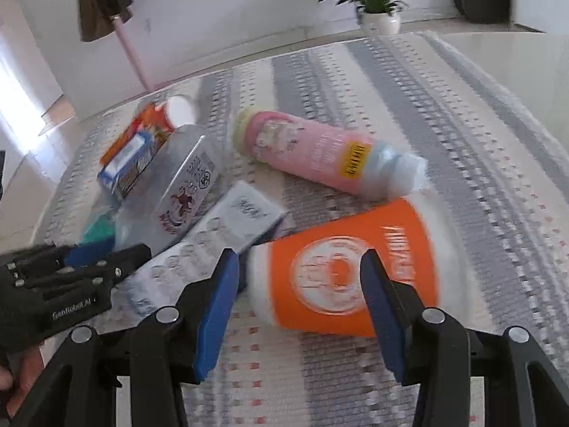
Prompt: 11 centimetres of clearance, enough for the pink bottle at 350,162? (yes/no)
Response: Yes

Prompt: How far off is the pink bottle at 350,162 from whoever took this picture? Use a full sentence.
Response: The distance between the lens and the pink bottle at 350,162 is 0.219 metres.

